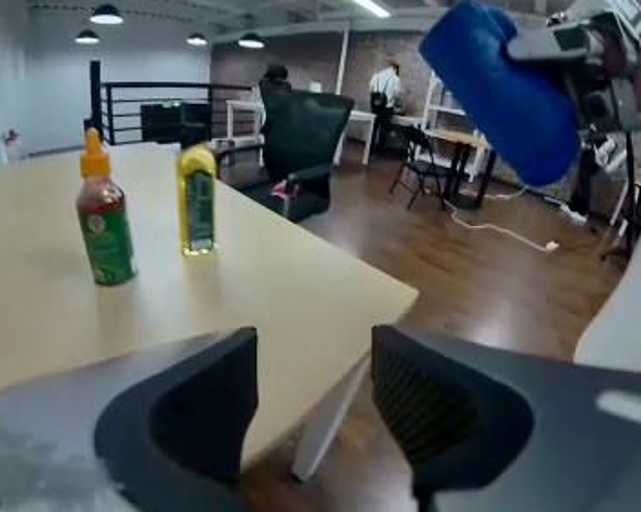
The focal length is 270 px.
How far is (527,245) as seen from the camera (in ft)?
7.29

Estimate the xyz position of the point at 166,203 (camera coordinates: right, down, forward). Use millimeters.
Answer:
(-300, -92, 483)

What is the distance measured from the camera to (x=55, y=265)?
293 millimetres

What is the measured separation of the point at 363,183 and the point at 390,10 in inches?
114.20

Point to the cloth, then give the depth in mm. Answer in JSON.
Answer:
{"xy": [499, 86], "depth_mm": 165}

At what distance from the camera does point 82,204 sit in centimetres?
23.1

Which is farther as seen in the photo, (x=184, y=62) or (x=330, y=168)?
(x=184, y=62)

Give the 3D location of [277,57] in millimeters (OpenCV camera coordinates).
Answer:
(-978, -4560, 5215)

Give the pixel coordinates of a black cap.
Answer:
(193, 137)

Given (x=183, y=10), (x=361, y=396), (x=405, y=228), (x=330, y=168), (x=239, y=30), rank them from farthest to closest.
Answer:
(x=239, y=30) → (x=183, y=10) → (x=405, y=228) → (x=330, y=168) → (x=361, y=396)

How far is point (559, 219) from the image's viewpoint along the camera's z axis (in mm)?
2888

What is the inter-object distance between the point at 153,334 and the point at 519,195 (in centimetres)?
457.0

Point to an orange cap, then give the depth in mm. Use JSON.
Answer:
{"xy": [95, 161], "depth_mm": 223}

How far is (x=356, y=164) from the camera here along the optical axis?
3.72 m

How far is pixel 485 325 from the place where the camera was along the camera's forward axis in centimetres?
140.2

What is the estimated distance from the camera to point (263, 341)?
288 mm

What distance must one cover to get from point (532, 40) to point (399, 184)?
320.4cm

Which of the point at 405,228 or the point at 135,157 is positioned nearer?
the point at 135,157

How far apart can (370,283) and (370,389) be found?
843 mm

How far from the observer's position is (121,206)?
0.26 m
